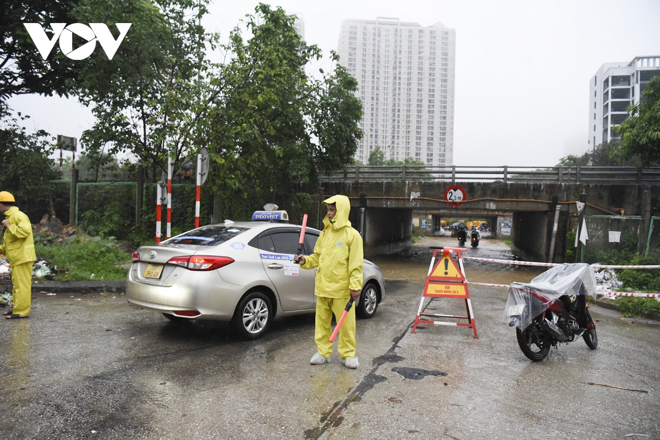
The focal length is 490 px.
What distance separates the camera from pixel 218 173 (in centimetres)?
1224

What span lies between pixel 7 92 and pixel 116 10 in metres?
6.10

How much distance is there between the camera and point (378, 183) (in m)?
21.1

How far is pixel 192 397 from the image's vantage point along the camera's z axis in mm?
4031

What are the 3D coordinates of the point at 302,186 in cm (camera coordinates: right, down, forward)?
(-106, -129, 1866)

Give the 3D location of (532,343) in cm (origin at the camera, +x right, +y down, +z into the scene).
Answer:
(234, 143, 563)

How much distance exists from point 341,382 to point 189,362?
5.33 feet

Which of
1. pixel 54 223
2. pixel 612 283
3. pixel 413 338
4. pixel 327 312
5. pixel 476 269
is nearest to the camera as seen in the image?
pixel 327 312

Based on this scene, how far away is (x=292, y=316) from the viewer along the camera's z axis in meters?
7.46

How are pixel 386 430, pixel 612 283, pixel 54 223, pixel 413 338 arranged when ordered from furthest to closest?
pixel 54 223
pixel 612 283
pixel 413 338
pixel 386 430

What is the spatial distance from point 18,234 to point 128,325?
1.90 m

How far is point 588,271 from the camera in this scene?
6113 mm

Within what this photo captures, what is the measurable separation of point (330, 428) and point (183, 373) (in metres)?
1.79

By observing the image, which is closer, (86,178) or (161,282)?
(161,282)

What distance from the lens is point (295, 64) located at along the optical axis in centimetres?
1417

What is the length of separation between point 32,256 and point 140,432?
14.7 feet

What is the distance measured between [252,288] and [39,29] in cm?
1153

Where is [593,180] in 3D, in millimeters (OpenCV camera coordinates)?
(10672, -1603, 19703)

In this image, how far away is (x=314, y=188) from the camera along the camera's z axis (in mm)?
19031

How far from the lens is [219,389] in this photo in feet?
14.0

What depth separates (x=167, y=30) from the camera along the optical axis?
12562 millimetres

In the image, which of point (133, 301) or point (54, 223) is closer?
point (133, 301)
